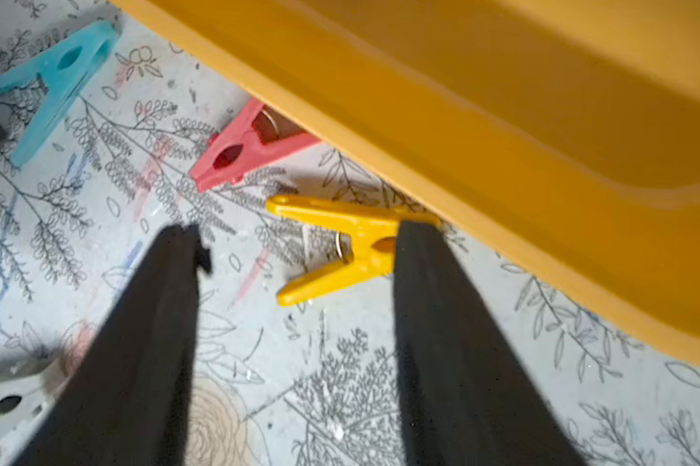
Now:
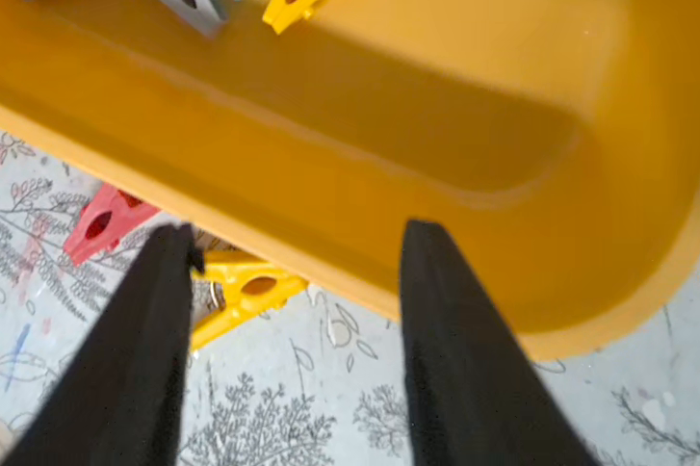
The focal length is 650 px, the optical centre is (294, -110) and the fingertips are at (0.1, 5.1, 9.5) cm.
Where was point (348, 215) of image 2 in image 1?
[501, 182]
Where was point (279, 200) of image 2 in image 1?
[435, 154]
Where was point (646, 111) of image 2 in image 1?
out of view
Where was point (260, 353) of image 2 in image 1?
[376, 311]
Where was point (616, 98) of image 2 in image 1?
out of view
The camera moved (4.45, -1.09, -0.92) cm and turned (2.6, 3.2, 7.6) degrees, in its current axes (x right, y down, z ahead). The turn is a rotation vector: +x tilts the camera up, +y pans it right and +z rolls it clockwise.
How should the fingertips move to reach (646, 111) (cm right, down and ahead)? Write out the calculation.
Same point in image 1: out of view, so can't triangulate
Estimated depth ≈ 18.7 cm
Right of the camera ≈ 10.2 cm
Down from the camera ≈ 5.9 cm
Offset = (right, down, depth) − fingertips = (10.2, 5.9, 18.7) − (0.1, 5.1, 9.5) = (10.1, 0.8, 9.2) cm
Is that point where the fingertips would close? no
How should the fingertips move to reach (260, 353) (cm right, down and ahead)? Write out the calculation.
Same point in image 1: (376, 311)
Lens distortion: small
Without the rotation = (376, 311) rotated by (-2.6, -3.2, -7.6) degrees = (399, 338)
Shift in x = 399 − 260 = 139 px
Pixels from centre = 399 − 294 = 105 px
Depth = (focal length × move right − pixels from centre × move ahead) / shift = (650 × 4.45 − 105 × (-0.92)) / 139 = (2892.5 − (-96.6)) / 139 = 2989.1 / 139 = 21.5 cm
Right of the camera ≈ -1.1 cm
Down from the camera ≈ 14.3 cm
Offset = (right, down, depth) − fingertips = (-1.1, 14.3, 21.5) − (0.1, 5.1, 9.5) = (-1.2, 9.2, 12.0) cm
Is that point where the fingertips would close? no
